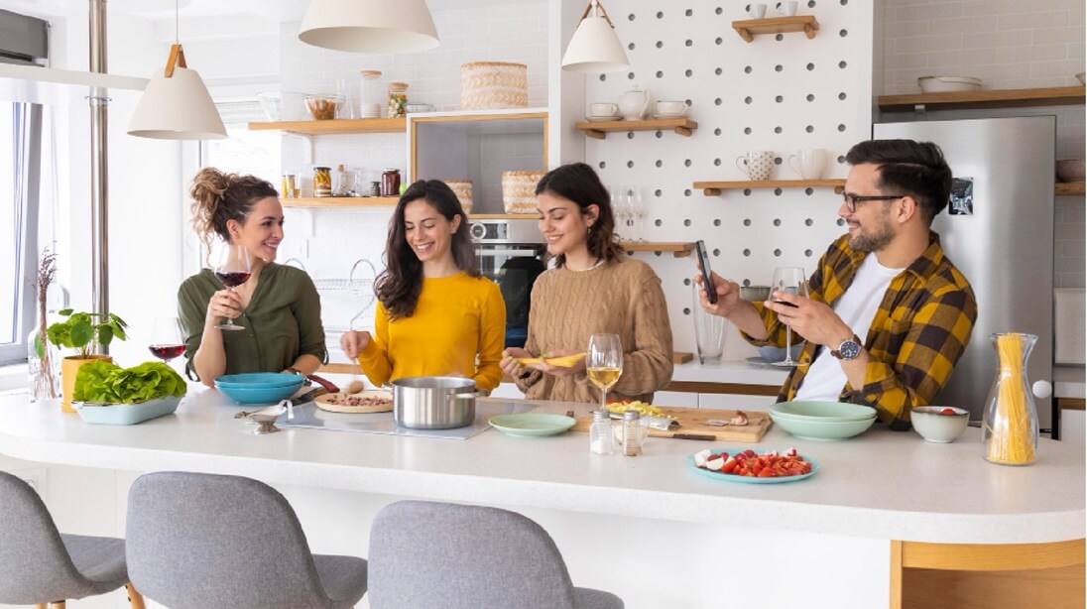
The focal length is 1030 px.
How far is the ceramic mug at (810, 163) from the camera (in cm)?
445.3
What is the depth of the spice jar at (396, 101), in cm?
527.7
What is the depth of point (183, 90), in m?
2.895
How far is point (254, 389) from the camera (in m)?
2.766
